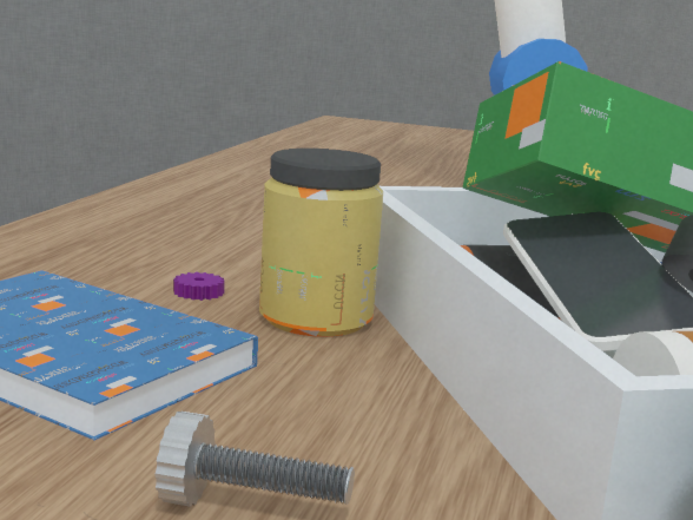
Depth estimate for point x=312, y=295, please. Use centimeters. Spell it out.
=> fifty-nine centimetres
Report the depth value at the phone at pixel x=602, y=278. Use centimeters. Spell it out.
=> fifty-two centimetres
How distant is the gear at pixel x=198, y=285 from the bolt at pixel x=205, y=461? Use centimeters. Spell it out.
=> twenty-eight centimetres
What's nearer the camera in this picture, the gear at pixel x=198, y=285 or the bolt at pixel x=205, y=461?
=> the bolt
I need to know which of point x=687, y=479 and the box at pixel x=618, y=156 is farther from the camera.
=> the box at pixel x=618, y=156
